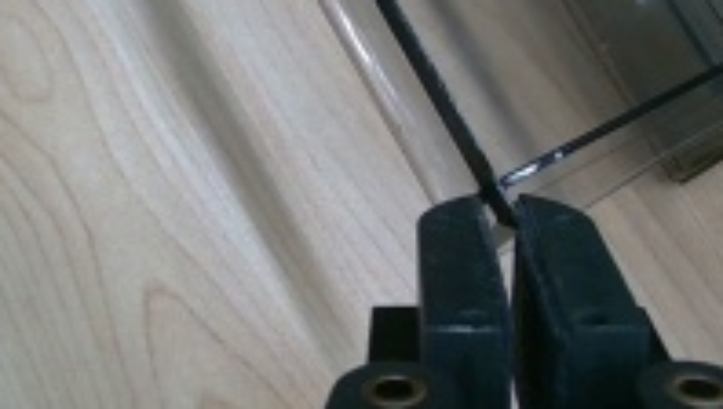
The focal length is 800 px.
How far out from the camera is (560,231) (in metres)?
0.10

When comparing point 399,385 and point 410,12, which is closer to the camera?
point 399,385

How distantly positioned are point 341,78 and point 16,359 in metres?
0.10

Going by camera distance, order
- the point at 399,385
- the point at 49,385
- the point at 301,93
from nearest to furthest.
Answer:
the point at 399,385
the point at 49,385
the point at 301,93

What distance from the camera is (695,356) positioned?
196 mm

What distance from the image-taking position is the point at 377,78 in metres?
0.21

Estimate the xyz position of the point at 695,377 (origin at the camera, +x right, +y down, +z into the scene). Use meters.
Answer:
(0.031, 0.016, 0.070)

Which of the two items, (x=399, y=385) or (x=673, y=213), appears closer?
(x=399, y=385)

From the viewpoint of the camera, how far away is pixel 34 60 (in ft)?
0.65

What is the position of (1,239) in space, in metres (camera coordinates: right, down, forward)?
(-0.080, 0.008, 0.185)

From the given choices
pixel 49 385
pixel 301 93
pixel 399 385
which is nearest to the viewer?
pixel 399 385

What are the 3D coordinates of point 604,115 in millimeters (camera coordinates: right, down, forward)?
(66, -24, 211)

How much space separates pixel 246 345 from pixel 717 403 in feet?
0.43

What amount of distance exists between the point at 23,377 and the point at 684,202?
16.7 centimetres

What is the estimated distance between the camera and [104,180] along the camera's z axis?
191mm

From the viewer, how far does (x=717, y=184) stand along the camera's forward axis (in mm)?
209

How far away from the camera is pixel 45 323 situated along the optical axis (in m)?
0.18

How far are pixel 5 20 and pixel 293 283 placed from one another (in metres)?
0.10

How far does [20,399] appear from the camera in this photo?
177 millimetres

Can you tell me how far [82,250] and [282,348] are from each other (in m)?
0.05

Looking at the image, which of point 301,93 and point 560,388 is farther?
point 301,93

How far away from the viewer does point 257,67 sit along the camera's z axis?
20.3 centimetres

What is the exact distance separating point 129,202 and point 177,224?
0.039 ft
